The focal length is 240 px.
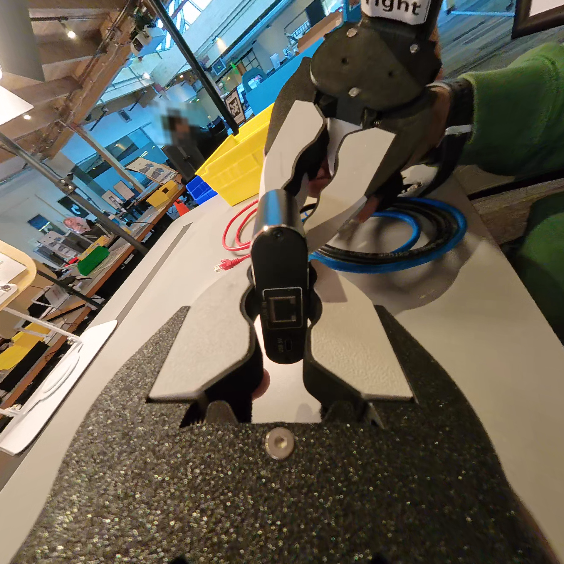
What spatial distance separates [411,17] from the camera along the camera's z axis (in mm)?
135

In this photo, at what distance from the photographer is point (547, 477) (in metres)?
0.094

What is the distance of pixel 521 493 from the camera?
0.094 metres

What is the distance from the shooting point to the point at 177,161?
188.4 cm

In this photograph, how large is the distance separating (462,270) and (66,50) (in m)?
7.207

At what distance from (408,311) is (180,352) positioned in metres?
0.154

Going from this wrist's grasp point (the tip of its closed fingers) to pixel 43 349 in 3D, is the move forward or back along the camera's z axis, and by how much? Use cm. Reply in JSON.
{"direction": "forward", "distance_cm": 116.4}

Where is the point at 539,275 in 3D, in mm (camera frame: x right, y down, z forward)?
(234, -6, 215)

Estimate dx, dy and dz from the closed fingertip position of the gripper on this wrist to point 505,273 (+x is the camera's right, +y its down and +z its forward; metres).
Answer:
(0.142, 0.005, 0.006)

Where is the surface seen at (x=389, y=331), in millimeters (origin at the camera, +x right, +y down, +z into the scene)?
(37, 17, 82)

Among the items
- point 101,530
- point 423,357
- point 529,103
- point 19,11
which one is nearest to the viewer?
point 101,530

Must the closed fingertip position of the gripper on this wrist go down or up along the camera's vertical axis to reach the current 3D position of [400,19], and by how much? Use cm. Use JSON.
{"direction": "up", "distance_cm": 14.4}

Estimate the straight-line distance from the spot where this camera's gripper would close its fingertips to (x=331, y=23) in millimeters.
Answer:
1061

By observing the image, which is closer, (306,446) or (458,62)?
(306,446)

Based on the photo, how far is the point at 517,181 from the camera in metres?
0.296

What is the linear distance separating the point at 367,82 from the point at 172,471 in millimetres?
197

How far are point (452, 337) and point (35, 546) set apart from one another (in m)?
0.178

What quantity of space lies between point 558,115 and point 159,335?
1.023ft

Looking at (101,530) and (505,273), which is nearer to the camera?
(101,530)

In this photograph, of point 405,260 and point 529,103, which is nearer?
point 405,260

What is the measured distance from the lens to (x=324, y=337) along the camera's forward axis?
0.079m

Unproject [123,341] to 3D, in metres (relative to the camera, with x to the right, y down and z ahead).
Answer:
(-0.269, 0.101, 0.402)

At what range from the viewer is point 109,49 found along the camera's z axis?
16.174ft

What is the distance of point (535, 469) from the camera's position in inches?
3.79

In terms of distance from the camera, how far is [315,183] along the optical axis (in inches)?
7.93

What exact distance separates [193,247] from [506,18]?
425.5 centimetres

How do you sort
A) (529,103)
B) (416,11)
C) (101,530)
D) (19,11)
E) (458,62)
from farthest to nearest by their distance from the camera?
1. (458,62)
2. (19,11)
3. (529,103)
4. (416,11)
5. (101,530)
